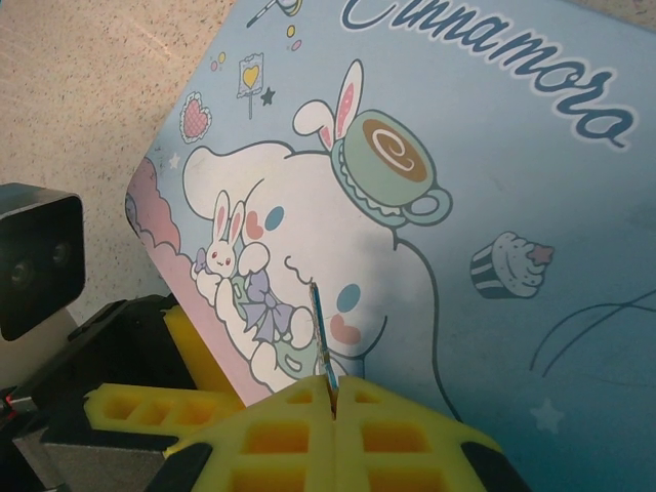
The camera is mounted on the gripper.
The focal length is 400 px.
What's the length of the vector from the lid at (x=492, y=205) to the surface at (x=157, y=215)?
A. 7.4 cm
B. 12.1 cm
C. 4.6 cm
B.

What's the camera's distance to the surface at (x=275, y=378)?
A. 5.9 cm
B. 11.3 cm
B.

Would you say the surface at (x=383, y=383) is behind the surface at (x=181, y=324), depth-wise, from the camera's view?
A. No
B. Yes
A.

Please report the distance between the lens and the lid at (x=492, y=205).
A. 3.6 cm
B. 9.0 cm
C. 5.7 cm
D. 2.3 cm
B.

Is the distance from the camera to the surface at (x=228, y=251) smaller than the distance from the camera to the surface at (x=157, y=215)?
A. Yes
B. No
A.

